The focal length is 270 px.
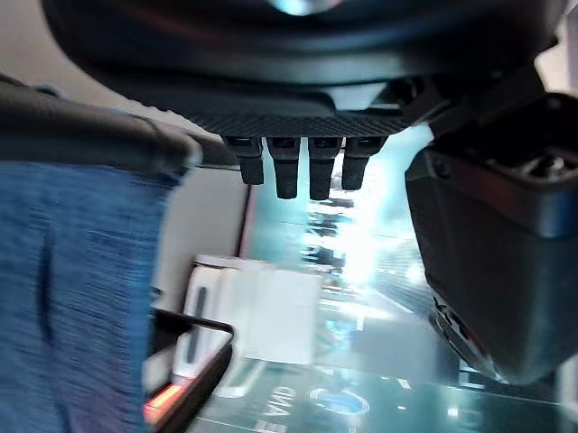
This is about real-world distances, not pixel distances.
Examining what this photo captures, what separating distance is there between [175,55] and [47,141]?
0.122 m

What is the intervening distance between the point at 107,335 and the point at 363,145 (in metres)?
0.200

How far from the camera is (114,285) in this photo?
178 millimetres

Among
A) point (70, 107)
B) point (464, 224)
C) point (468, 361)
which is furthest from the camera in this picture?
point (70, 107)

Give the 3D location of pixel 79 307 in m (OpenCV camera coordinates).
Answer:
(-0.147, 0.054, 0.181)

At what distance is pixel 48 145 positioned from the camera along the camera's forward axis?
0.123m

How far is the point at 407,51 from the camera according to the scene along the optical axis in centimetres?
4.4

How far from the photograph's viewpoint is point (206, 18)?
4.0 cm

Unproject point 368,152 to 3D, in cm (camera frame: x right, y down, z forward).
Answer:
(3.0, -3.4, 12.6)

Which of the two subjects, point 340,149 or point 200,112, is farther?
point 340,149

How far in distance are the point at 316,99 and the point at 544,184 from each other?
0.043 m

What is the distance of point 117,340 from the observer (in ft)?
0.596

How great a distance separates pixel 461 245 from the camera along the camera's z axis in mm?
68

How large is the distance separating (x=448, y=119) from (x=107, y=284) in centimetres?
20.6

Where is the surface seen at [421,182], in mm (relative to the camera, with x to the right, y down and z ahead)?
(31, -11, 71)

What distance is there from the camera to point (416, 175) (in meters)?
0.071

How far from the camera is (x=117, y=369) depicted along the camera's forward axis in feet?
0.605

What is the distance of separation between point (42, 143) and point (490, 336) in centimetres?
18.5

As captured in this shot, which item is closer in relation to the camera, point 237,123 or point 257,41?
point 257,41

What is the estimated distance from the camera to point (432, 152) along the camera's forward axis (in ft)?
0.209

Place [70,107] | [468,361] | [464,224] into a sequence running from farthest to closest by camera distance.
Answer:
[70,107], [468,361], [464,224]

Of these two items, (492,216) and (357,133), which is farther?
(357,133)
